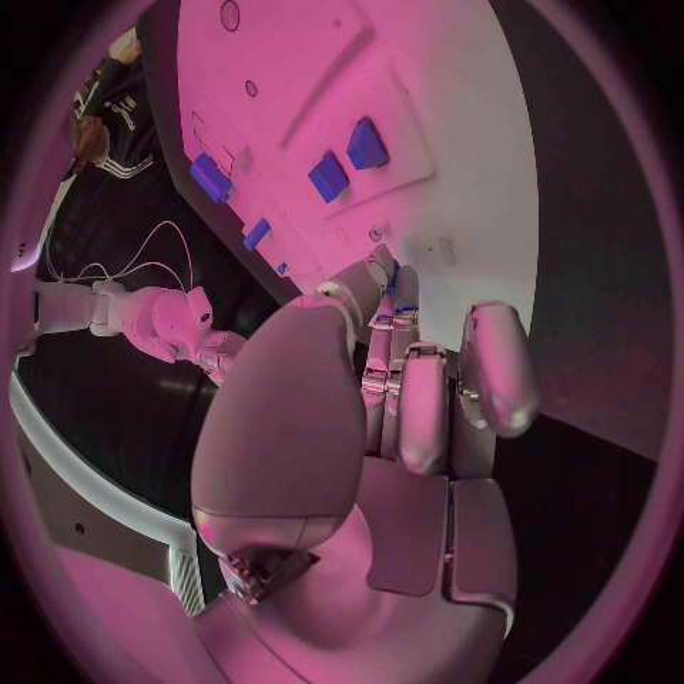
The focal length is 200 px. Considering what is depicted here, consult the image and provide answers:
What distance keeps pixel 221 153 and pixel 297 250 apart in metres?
0.13

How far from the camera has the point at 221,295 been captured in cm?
75.3

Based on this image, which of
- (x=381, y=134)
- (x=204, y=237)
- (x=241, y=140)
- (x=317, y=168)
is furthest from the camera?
(x=204, y=237)

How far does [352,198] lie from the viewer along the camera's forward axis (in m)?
0.13

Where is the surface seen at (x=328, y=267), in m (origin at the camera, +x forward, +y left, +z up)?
(0.243, 0.022, 0.078)

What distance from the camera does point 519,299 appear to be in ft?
0.34

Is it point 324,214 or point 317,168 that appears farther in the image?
point 324,214

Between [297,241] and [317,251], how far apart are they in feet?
0.10

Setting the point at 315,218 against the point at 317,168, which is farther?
the point at 315,218

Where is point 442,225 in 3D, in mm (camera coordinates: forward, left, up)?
(108, -62, 60)

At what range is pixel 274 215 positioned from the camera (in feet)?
0.70

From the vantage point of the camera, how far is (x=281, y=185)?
16.8cm

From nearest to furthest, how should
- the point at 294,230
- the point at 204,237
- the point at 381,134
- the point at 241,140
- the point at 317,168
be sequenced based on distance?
the point at 381,134
the point at 317,168
the point at 241,140
the point at 294,230
the point at 204,237

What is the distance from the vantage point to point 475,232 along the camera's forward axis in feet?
0.31

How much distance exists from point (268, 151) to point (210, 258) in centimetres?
72.6

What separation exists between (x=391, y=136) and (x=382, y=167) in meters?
0.02

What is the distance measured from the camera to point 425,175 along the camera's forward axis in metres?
0.09

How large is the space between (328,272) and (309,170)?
5.20 inches

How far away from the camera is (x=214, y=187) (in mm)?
196

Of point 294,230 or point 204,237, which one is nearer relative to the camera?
point 294,230

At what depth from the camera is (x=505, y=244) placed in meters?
0.09

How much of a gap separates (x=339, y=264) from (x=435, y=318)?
11.8cm

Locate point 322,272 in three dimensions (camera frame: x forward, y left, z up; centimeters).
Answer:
(26.4, 3.2, 7.8)
